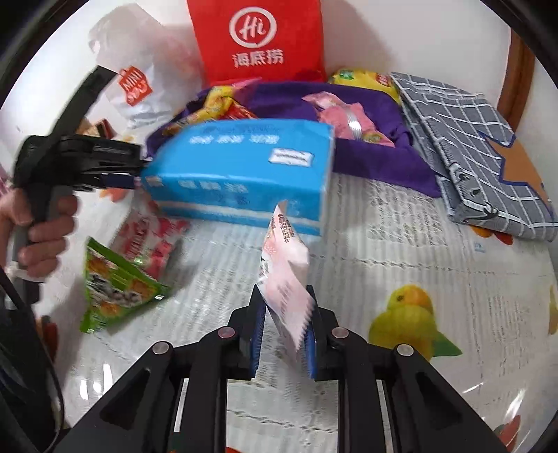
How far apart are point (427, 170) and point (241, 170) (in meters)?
0.176

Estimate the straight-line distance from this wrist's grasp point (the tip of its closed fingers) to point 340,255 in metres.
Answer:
0.053

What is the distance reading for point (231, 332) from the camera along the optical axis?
7.7 centimetres

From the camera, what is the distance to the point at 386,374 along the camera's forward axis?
0.203ft

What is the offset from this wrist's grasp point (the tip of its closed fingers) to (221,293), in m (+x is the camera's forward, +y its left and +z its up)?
(0.015, 0.045, -0.004)

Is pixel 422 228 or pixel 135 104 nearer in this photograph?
pixel 422 228

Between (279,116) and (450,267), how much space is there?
0.288m

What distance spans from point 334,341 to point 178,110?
49.1 cm

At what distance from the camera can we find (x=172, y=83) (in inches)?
11.96

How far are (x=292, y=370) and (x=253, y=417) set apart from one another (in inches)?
1.59

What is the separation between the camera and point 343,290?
13.9cm

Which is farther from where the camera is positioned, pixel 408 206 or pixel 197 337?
pixel 408 206

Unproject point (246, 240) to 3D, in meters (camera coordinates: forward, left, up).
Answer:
(0.169, 0.029, -0.003)

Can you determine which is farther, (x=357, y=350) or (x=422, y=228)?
(x=422, y=228)

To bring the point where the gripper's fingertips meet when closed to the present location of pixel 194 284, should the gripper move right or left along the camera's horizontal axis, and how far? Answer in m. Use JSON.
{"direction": "left", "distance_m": 0.069}

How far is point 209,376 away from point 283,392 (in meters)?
0.071

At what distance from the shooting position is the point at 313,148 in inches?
5.35

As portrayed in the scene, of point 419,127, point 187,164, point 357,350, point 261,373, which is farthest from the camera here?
point 419,127

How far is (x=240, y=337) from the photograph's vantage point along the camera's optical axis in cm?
7.5

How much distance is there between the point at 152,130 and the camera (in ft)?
1.112

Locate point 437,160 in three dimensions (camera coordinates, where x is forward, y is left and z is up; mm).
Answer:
(179, -167, 84)

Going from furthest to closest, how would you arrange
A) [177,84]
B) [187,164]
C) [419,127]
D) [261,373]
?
[177,84] → [419,127] → [187,164] → [261,373]

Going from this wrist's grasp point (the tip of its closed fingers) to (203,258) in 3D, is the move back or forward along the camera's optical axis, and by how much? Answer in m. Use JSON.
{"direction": "forward", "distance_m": 0.033}

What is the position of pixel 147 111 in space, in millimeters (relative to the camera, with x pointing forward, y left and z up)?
(345, 301, 278)

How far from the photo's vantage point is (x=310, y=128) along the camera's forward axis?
0.497ft

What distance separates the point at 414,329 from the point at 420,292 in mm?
29

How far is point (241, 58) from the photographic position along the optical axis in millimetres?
278
